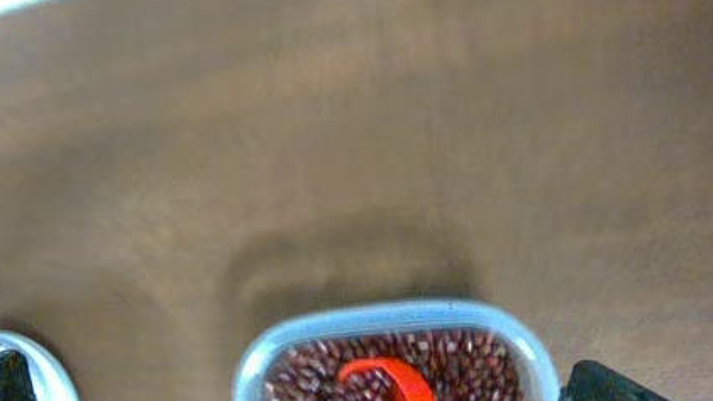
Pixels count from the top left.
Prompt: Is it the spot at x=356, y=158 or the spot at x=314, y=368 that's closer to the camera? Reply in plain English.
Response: The spot at x=314, y=368, it seems.

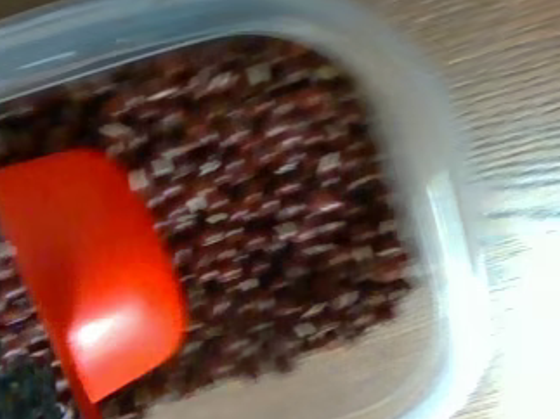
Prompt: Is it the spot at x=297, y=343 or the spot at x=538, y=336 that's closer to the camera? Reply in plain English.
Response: The spot at x=297, y=343, it seems.

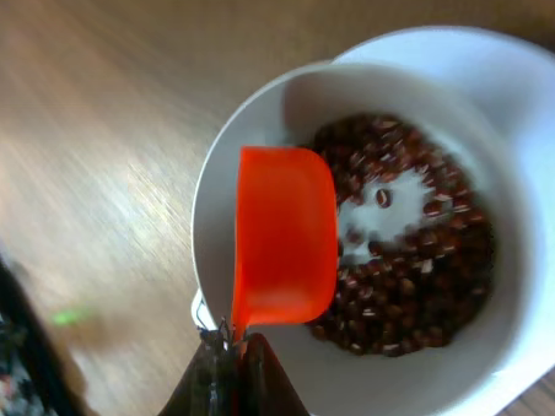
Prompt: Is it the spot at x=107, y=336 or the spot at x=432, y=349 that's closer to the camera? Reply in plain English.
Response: The spot at x=432, y=349, it seems.

